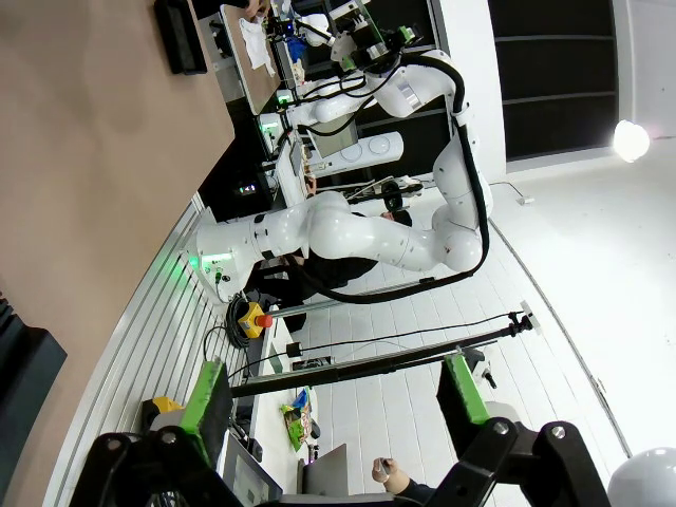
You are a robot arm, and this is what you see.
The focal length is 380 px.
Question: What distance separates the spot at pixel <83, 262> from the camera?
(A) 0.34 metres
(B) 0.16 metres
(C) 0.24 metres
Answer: (A)

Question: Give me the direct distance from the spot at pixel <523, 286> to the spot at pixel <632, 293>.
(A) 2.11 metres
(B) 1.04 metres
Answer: (B)

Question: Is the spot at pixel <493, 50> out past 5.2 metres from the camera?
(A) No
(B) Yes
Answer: (A)

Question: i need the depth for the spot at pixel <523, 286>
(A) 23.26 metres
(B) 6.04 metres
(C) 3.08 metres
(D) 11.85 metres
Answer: (C)

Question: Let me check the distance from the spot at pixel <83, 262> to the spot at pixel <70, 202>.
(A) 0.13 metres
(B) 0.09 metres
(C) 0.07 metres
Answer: (C)

